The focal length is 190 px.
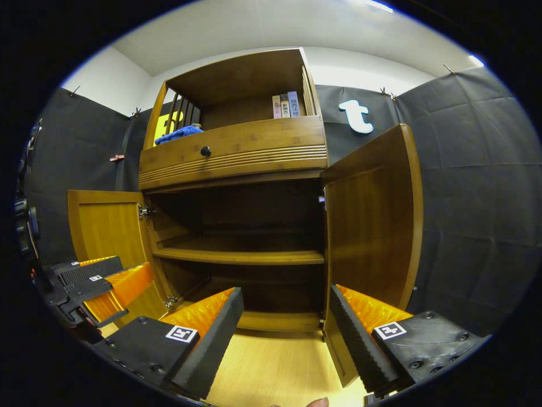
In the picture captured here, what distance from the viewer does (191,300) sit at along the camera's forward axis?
1.938 feet

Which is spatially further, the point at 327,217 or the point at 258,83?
the point at 258,83

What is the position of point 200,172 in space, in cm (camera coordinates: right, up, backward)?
(-17.5, 8.8, -41.9)

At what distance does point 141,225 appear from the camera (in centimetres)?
44.7

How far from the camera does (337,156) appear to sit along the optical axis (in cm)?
89.3

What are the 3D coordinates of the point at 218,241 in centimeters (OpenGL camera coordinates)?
(-20.3, -16.3, -65.3)

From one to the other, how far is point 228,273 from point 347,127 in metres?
1.10

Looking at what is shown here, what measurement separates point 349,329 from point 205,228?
2.727ft

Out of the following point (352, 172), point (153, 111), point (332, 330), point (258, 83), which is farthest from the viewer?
point (258, 83)

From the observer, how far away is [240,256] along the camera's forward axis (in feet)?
1.53

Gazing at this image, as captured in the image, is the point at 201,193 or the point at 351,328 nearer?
the point at 351,328

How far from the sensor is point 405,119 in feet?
2.65

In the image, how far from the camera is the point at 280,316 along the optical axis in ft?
1.71

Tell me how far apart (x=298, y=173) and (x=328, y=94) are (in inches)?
35.29

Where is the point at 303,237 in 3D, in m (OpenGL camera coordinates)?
(0.119, -0.143, -0.644)

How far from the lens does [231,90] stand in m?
0.66

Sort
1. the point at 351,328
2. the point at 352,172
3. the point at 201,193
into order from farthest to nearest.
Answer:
the point at 201,193, the point at 352,172, the point at 351,328

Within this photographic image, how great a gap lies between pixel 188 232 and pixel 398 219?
0.77 meters

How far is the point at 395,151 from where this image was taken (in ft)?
0.39

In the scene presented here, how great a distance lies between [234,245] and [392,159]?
56.4cm

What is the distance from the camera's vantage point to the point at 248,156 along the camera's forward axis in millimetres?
404

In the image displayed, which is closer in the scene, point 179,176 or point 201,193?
point 179,176

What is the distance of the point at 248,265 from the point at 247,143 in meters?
0.64
